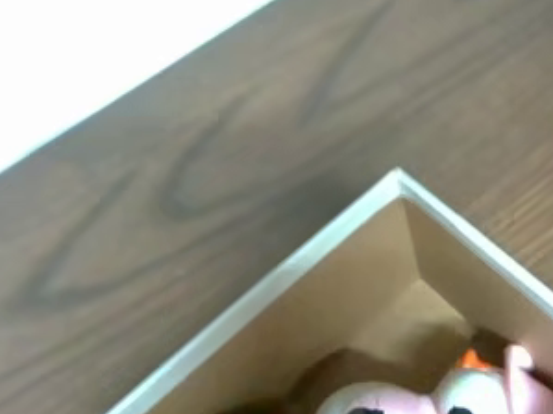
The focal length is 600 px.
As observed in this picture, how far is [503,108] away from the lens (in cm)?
33.8

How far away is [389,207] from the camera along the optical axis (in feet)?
0.772

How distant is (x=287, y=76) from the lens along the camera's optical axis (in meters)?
0.399

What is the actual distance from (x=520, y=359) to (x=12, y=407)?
10.21 inches

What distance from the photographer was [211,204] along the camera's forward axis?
36.5 centimetres

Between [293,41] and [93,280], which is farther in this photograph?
[293,41]

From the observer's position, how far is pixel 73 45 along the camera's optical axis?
0.395 metres

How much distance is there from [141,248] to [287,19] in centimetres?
18.5

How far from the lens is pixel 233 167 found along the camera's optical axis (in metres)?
0.374

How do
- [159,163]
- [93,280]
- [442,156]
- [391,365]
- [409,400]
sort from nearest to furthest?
[409,400]
[391,365]
[442,156]
[93,280]
[159,163]

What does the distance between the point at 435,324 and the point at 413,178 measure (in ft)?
0.289

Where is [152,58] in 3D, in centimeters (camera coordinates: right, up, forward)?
(-7.9, 9.9, 42.7)

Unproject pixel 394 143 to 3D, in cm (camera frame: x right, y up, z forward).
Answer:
(7.0, 3.8, 34.9)

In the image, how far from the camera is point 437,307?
290 mm

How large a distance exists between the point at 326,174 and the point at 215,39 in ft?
0.476

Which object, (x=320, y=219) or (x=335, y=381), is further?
(x=320, y=219)

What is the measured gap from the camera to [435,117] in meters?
0.350

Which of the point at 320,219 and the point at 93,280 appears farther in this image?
the point at 93,280

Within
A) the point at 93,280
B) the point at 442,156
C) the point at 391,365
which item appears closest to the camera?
the point at 391,365

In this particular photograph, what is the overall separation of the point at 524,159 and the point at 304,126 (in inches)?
5.28

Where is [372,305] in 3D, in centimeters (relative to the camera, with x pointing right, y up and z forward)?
(4.7, -4.8, 28.6)

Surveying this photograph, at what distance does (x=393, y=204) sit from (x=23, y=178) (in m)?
0.273

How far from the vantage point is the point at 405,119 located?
0.355 meters
